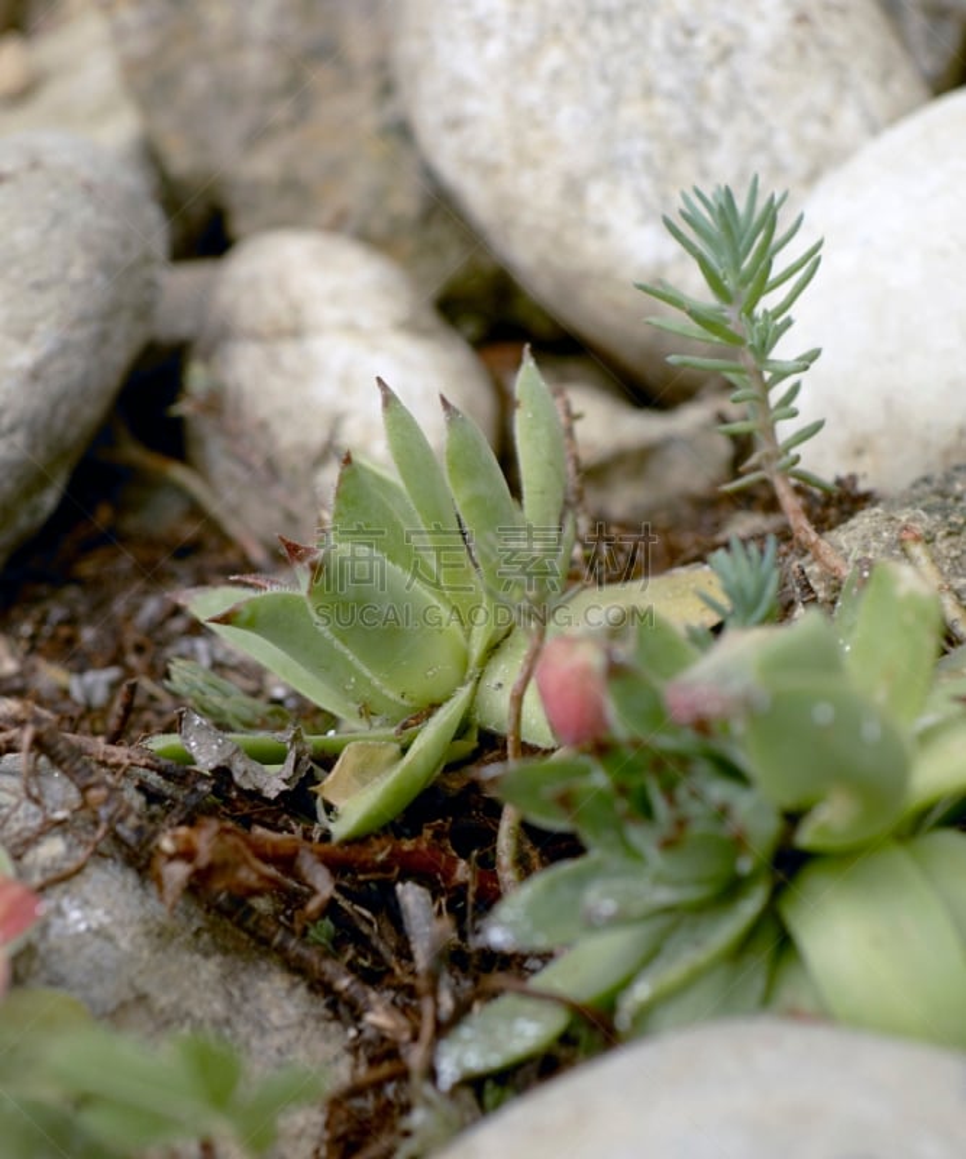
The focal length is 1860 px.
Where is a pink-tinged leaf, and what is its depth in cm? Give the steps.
Location: (574, 688)
Edges: (569, 636), (581, 743)
Apparent size = sqrt((581 - 569)**2 + (743 - 636)**2) = 108 px
Physical size ~ 1.2 cm
Depth = focal length * physical size / apparent size = 1860 * 1.2 / 108 = 20.7 cm
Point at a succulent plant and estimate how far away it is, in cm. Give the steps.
Location: (426, 606)
Edges: (261, 758), (565, 471)
Apparent size = sqrt((565 - 261)**2 + (758 - 471)**2) = 418 px
Physical size ~ 6.0 cm
Depth = focal length * physical size / apparent size = 1860 * 6.0 / 418 = 26.7 cm
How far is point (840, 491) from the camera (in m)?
0.31
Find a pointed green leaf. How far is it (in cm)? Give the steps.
Location: (545, 1017)
Edges: (438, 1078), (672, 919)
Apparent size = sqrt((672 - 438)**2 + (1078 - 919)**2) = 283 px
Physical size ~ 3.2 cm
Depth = focal length * physical size / apparent size = 1860 * 3.2 / 283 = 21.0 cm
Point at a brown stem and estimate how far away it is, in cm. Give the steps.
Location: (514, 755)
Edges: (503, 891), (538, 616)
Apparent size = sqrt((538 - 503)**2 + (891 - 616)**2) = 277 px
Physical size ~ 3.6 cm
Depth = focal length * physical size / apparent size = 1860 * 3.6 / 277 = 24.2 cm
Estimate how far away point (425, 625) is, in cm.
26.5
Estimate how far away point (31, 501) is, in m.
0.38
